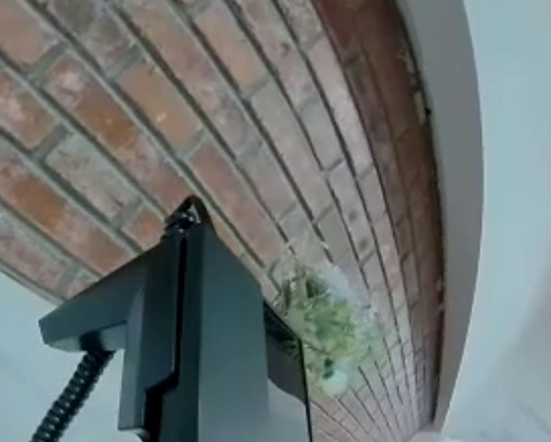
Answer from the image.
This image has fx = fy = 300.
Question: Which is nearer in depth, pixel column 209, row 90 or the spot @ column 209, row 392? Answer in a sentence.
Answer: The spot @ column 209, row 392 is nearer the lens.

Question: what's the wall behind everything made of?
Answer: It's a wall of reddish-brown bricks.

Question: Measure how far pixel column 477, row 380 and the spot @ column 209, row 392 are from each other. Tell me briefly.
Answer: Best guess: 184.0 cm.

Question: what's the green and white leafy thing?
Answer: a plant or floral arrangement

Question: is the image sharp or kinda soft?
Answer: It's fairly soft and blurry, especially around the plant.

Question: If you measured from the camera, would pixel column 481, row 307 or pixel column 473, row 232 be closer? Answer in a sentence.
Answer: Pixel column 473, row 232 is closest.

